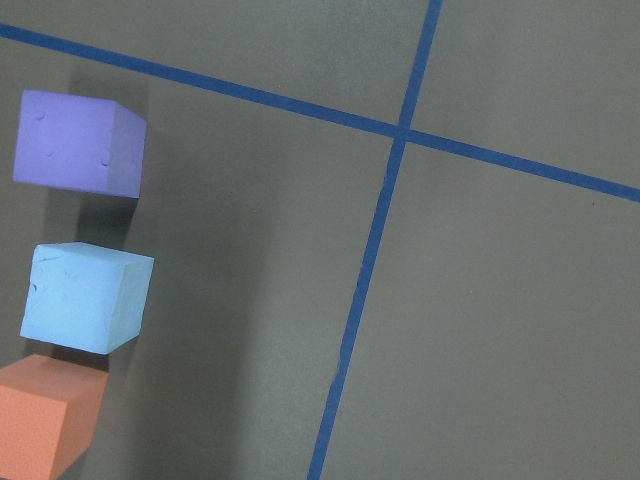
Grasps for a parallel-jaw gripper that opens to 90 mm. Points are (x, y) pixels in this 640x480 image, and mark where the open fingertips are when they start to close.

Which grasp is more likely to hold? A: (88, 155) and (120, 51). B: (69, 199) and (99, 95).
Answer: B

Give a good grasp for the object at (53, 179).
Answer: [[78, 206], [92, 90]]

